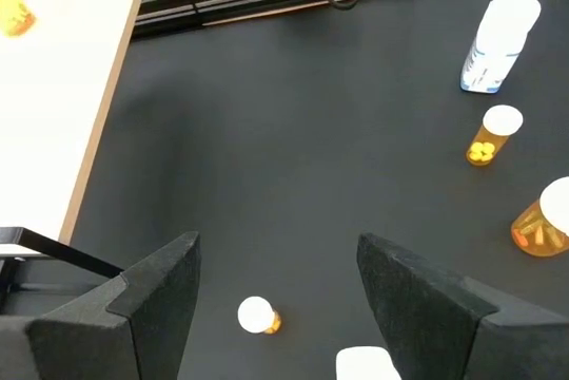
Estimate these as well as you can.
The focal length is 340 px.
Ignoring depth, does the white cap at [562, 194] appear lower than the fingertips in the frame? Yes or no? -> No
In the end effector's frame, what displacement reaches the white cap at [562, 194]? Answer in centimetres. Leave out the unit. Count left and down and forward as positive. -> [-21.6, +2.8, +13.3]
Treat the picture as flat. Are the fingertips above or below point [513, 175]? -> Below
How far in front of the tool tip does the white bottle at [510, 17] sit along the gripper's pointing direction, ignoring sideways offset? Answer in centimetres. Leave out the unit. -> 23.9
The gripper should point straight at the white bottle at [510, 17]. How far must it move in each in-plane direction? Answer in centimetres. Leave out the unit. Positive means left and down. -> [-22.2, -10.0]
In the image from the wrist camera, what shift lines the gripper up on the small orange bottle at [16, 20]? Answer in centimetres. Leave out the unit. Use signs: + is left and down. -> [+25.2, -10.5]
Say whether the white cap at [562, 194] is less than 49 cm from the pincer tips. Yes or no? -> Yes
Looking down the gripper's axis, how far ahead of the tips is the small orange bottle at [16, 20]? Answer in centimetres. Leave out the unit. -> 29.5
